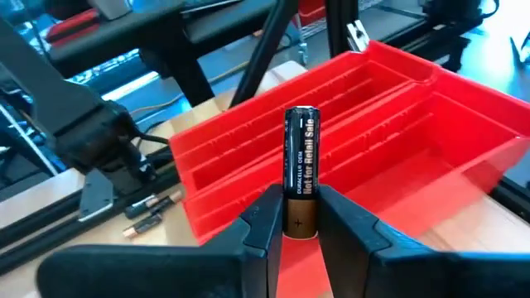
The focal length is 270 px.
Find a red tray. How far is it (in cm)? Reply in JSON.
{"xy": [426, 132], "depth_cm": 30.5}
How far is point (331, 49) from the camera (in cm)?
38.7
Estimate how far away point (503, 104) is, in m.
0.219
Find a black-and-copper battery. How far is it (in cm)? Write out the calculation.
Position in the image: (302, 116)
Edges: (299, 238), (302, 106)
Span in the image = sqrt((302 - 299)^2 + (238 - 106)^2) = 132 px
Real span ≈ 4.8 cm
Distance = focal length * real span / span in the image = 270 * 4.8 / 132 = 9.8 cm
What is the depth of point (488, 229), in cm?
24.9
